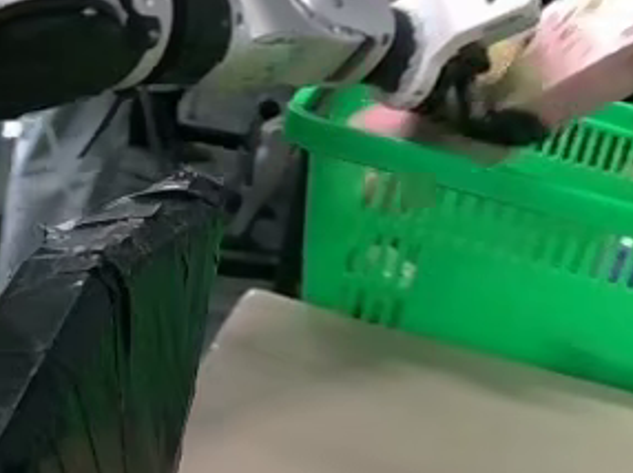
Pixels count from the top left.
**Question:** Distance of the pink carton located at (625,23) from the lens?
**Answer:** 0.453 m.

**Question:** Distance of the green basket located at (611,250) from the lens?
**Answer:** 0.526 m.

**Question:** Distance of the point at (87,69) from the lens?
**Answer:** 0.323 m.

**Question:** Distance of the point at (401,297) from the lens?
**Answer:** 0.566 m.

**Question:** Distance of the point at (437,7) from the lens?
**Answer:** 0.461 m.

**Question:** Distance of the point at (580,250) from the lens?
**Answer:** 0.529 m.

